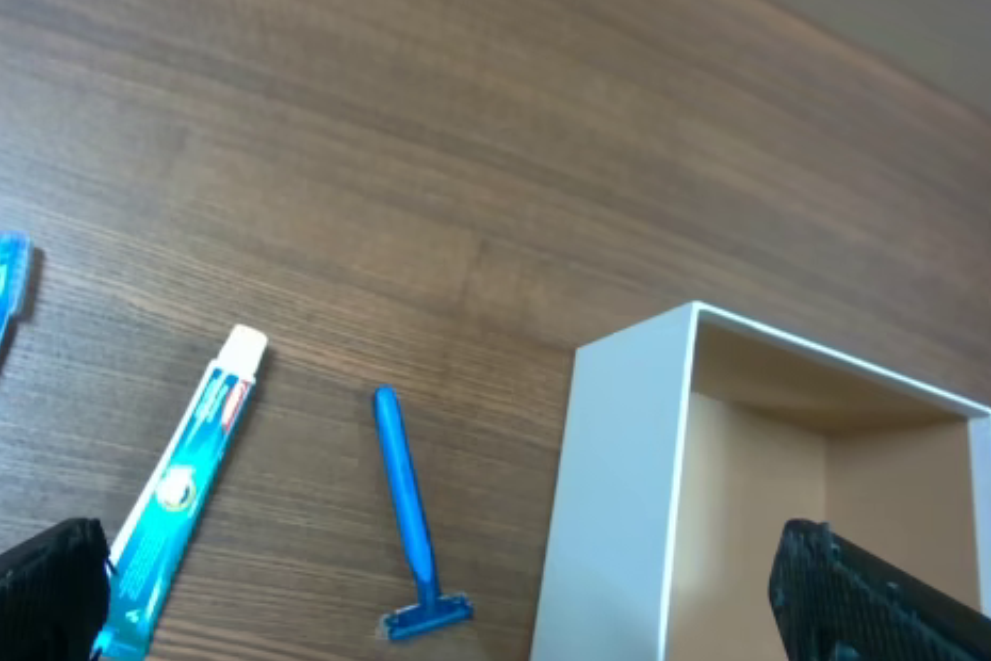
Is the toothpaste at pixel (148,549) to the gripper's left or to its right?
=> Left
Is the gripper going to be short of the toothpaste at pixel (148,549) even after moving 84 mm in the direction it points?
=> Yes
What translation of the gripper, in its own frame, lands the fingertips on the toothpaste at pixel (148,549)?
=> Left: 121 mm, then down: 140 mm, then forward: 139 mm
